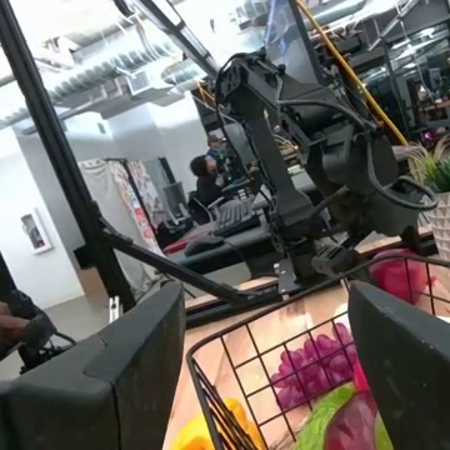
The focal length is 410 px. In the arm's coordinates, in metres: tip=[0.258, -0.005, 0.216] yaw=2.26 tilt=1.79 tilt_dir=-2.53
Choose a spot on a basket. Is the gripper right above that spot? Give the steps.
Basket: at (275, 420)
Going straight down, the gripper lands: below the picture
Gap right in the picture: about -0.044 m
Gap up in the picture: about 0.304 m
Picture right, in the arm's axes = (cos(yaw), sin(yaw)) = (cos(2.26), sin(2.26)) = (-0.636, 0.772)
Picture up, in the arm's axes = (-sin(yaw), cos(yaw)) = (-0.772, -0.636)
Move = gap right * picture right + gap up * picture up = -0.044 * (-0.636, 0.772) + 0.304 * (-0.772, -0.636) = (-0.207, -0.227) m
Target = tip + move = (0.258, -0.005) + (-0.207, -0.227) = (0.051, -0.232) m
Length of the move = sqrt((-0.207)^2 + (-0.227)^2) = 0.307 m
Lined up (within 0.02 m)? 0.307 >= 0.02, so no
